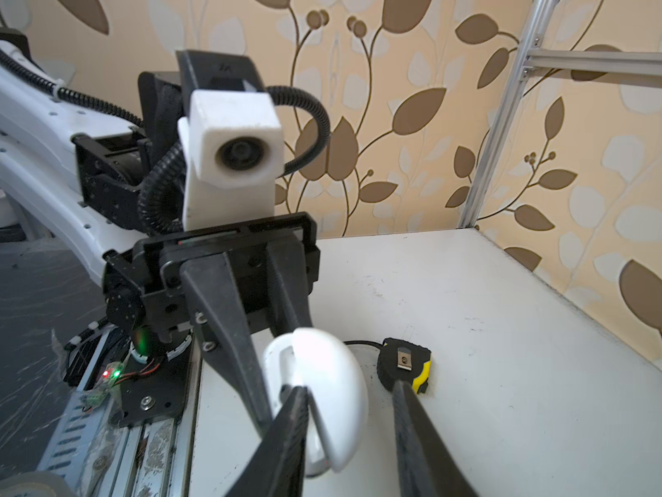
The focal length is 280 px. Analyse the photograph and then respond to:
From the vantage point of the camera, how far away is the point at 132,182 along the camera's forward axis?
242 millimetres

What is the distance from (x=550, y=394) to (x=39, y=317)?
0.73m

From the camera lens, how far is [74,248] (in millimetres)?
324

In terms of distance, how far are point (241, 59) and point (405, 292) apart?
487 mm

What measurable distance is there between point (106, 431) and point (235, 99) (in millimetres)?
366

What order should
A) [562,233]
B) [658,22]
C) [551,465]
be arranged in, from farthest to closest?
[562,233], [658,22], [551,465]

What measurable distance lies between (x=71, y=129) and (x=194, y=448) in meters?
0.31

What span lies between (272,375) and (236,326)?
0.094 feet

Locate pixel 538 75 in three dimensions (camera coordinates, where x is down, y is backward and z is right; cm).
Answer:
(-39.0, -62.5, 50.0)

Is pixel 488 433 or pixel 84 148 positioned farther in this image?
pixel 488 433

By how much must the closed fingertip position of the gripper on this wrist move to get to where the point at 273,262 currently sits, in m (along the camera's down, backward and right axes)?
(-0.041, -0.063, -0.037)

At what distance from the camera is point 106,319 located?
0.42 metres

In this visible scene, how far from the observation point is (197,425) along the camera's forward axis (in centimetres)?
33.1

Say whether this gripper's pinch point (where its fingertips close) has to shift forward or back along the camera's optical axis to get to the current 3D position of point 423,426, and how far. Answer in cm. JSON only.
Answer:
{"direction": "back", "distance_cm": 2.3}

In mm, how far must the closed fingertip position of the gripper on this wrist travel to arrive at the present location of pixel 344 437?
16

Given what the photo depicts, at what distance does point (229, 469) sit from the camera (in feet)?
0.98

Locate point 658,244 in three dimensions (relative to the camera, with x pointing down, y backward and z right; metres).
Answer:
(-0.007, -0.446, 0.574)

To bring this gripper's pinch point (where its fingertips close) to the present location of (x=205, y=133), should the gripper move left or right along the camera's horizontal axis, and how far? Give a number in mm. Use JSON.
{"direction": "left", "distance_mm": 51}

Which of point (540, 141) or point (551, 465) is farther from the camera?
point (540, 141)

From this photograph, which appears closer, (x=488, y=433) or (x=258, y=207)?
(x=258, y=207)

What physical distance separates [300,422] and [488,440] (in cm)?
36.6

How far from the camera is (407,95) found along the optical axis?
0.63 m

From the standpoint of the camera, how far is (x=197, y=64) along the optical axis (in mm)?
111

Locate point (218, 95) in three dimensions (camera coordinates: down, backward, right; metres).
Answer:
(-0.054, -0.107, -0.042)

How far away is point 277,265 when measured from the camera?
158 mm

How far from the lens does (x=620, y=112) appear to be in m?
0.48

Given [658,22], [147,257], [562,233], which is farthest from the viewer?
[562,233]
